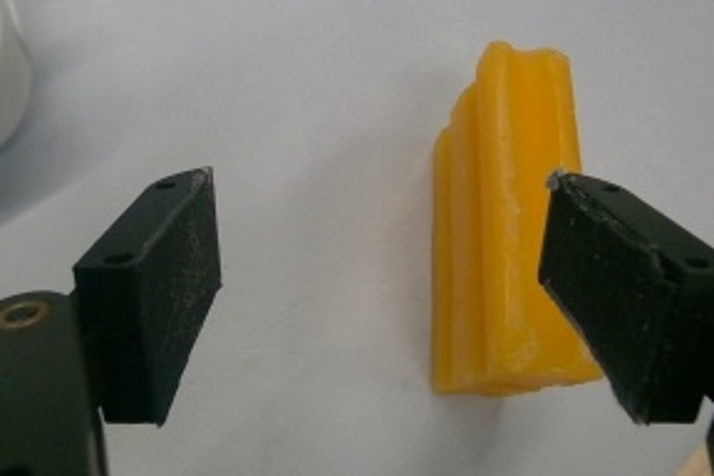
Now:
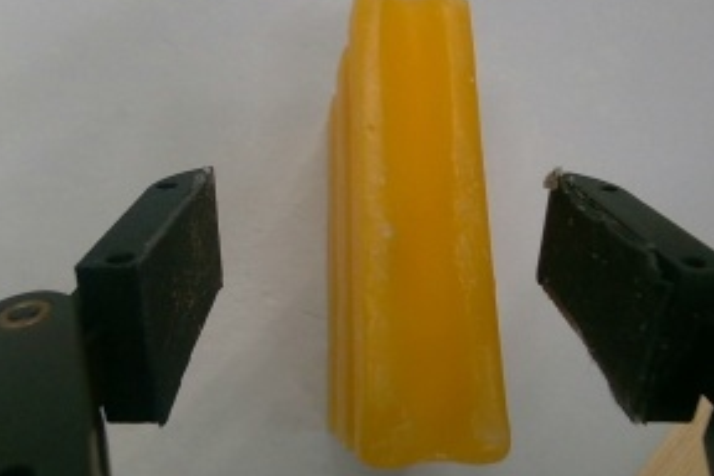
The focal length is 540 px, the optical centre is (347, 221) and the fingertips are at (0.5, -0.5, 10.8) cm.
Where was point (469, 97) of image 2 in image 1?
[571, 124]
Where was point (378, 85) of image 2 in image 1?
[506, 109]
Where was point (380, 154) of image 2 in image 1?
[510, 156]
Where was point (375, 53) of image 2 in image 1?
[503, 88]
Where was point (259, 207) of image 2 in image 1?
[377, 212]
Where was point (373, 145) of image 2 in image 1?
[504, 149]
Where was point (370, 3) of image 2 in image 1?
[499, 54]
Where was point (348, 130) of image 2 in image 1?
[475, 143]
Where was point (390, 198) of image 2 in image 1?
[518, 187]
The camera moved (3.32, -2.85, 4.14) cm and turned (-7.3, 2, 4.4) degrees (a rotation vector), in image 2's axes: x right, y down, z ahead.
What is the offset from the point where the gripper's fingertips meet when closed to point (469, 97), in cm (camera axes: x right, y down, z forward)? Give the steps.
Match in image 1: (571, 124)
Lens distortion: small
With the camera's turn undone = (571, 124) rotated by (7.3, -2, -4.4) degrees = (545, 36)
Disparity in x = 545 − 469 = 76 px
Pixels from centre = 545 − 347 = 198 px
Depth = (focal length × move right − pixels from centre × move ahead) / disparity = (540 × 3.32 − 198 × 4.14) / 76 = (1792.8 − 819.72) / 76 = 973.08 / 76 = 12.8 cm
Right of the camera = (x − centre x) × depth / focal length = (469 − 347) × 12.8 / 540 = 2.9 cm
Down from the camera = (y − centre y) × depth / focal length = (97 − 221) × 12.8 / 540 = -2.9 cm
Offset = (right, down, depth) − fingertips = (2.9, -2.9, 12.8) − (0.5, -0.5, 10.8) = (2.4, -2.4, 2.0) cm
Between the fingers? no
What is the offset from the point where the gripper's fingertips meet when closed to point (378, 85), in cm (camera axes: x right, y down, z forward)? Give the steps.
Match in image 1: (506, 109)
Lens distortion: small
With the camera's turn undone = (506, 109) rotated by (7.3, -2, -4.4) degrees = (479, 25)
Disparity in x = 479 − 378 = 101 px
Pixels from centre = 479 − 347 = 132 px
Depth = (focal length × move right − pixels from centre × move ahead) / disparity = (540 × 3.32 − 132 × 4.14) / 101 = (1792.8 − 546.48) / 101 = 1246.32 / 101 = 12.3 cm
Right of the camera = (x − centre x) × depth / focal length = (378 − 347) × 12.3 / 540 = 0.7 cm
Down from the camera = (y − centre y) × depth / focal length = (85 − 221) × 12.3 / 540 = -3.1 cm
Offset = (right, down, depth) − fingertips = (0.7, -3.1, 12.3) − (0.5, -0.5, 10.8) = (0.2, -2.6, 1.5) cm
Between the fingers? no
